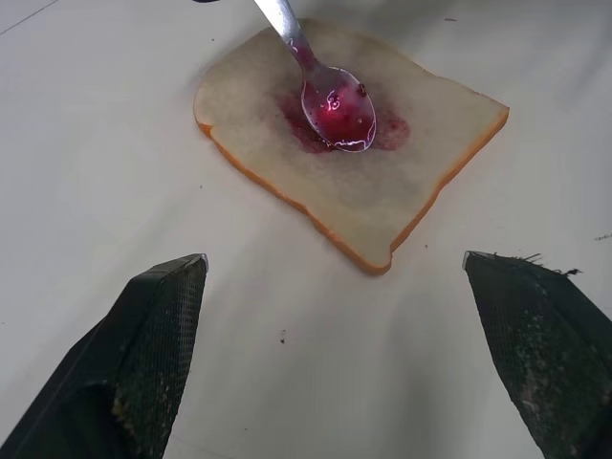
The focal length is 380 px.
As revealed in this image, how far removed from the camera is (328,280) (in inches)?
5.92

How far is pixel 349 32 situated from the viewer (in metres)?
0.207

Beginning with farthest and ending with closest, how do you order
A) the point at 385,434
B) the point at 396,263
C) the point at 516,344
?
the point at 396,263 > the point at 385,434 > the point at 516,344

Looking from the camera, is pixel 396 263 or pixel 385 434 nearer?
pixel 385 434

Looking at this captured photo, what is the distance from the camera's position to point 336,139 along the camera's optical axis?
16.3 cm

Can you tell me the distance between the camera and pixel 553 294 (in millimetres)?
68

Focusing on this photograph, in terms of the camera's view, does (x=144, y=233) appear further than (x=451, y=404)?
Yes

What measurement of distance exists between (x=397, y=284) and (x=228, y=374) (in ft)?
0.235

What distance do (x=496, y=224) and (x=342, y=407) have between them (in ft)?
0.324

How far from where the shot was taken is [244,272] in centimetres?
15.3

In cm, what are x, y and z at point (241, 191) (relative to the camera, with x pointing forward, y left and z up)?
(17.2, 2.8, 2.0)

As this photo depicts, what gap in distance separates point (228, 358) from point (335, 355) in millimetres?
39

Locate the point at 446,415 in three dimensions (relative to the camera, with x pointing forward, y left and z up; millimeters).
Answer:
(125, -47, -60)

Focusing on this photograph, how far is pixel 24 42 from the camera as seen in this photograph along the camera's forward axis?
0.230 m

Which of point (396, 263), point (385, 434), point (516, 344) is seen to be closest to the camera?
point (516, 344)

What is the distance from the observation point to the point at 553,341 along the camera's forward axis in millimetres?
66

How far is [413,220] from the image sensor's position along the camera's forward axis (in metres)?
0.152

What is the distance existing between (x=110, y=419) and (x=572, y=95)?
0.780ft

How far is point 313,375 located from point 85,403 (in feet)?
0.291

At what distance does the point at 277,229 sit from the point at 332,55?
10.3 cm

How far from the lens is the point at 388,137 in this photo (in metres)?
0.171

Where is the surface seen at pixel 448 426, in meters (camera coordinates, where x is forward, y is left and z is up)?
(0.124, -0.048, -0.063)
